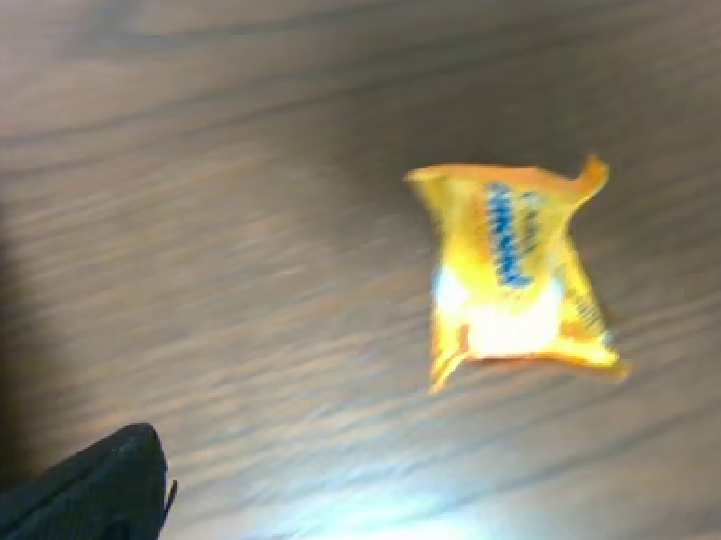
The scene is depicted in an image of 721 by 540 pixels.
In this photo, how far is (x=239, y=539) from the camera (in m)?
0.215

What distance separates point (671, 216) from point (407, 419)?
0.383 ft

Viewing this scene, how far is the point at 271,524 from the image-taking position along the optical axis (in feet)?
0.702

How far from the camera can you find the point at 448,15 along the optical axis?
0.708ft

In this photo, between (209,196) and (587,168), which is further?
(209,196)

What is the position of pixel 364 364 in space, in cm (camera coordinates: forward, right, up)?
(21.3, 0.2, -3.2)

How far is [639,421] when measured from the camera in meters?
0.198

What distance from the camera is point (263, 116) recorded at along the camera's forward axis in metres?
0.223

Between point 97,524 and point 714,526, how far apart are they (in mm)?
194

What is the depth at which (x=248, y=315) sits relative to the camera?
0.220 meters

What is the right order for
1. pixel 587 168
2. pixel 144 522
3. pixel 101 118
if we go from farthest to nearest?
pixel 101 118 → pixel 587 168 → pixel 144 522

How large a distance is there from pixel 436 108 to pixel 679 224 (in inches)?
3.75

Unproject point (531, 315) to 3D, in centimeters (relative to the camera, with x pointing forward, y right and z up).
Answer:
(17.7, 5.2, -1.4)

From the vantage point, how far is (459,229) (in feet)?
0.606

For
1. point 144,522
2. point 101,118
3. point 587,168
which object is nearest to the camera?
point 144,522

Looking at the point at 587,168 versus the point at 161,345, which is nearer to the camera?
the point at 587,168

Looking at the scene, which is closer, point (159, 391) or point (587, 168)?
point (587, 168)

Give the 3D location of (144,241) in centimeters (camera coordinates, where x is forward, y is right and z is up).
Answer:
(22.7, -7.6, 1.1)

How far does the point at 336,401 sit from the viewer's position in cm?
21.3

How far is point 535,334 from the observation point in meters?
0.178

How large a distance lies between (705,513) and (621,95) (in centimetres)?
14.8

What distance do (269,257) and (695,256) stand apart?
15.0 centimetres

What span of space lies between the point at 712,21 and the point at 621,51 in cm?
3.6
